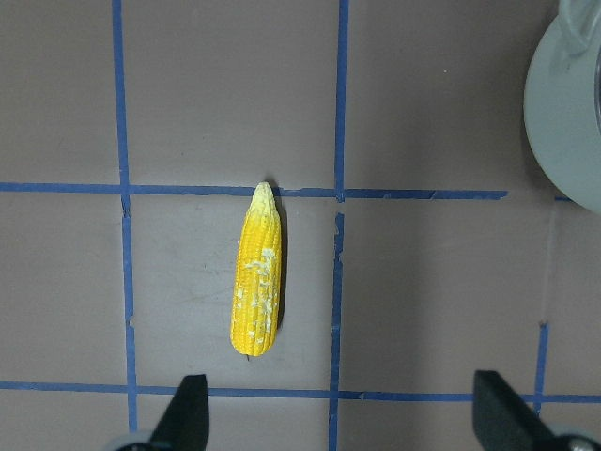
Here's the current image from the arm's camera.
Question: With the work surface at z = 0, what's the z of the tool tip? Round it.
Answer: 0.33 meters.

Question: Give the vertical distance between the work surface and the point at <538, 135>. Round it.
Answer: 0.05 meters.

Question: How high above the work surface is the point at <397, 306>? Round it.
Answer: 0.00 meters.

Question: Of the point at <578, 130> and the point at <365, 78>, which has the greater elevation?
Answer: The point at <578, 130>.

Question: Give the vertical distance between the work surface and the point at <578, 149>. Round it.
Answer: 0.10 meters.

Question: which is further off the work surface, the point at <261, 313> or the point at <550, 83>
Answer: The point at <550, 83>.

